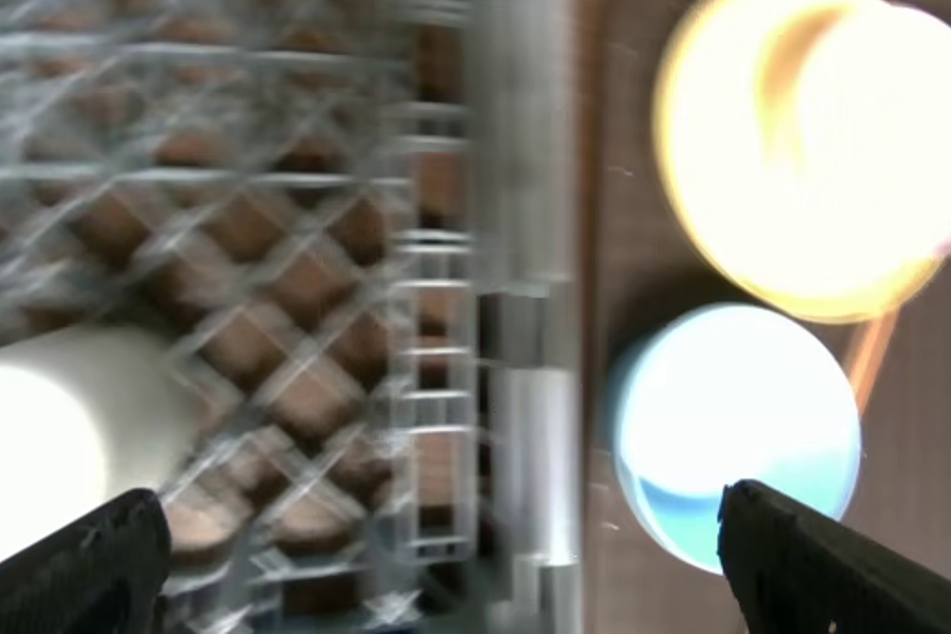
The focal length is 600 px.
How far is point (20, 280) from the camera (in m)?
0.248
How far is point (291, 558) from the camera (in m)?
0.269
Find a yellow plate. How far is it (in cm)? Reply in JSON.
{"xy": [747, 28], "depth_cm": 31.2}
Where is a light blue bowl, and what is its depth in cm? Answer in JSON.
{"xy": [731, 404], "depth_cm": 29.7}
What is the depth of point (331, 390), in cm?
27.6
